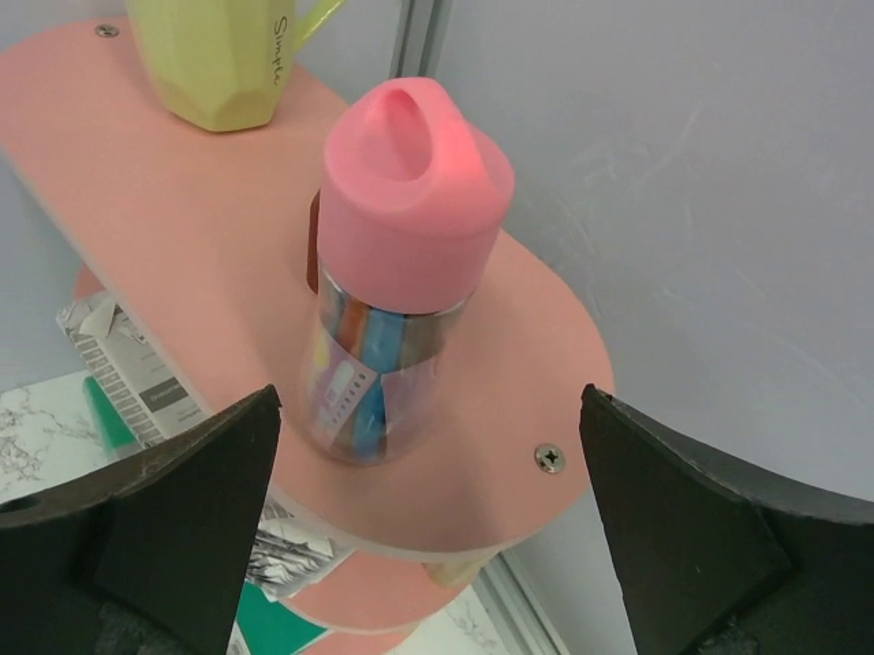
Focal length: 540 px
| fingertip distance (the yellow mug at column 216, row 55) | 20.6 centimetres |
| depth to the pink cap at column 417, row 184 | 10.1 centimetres |
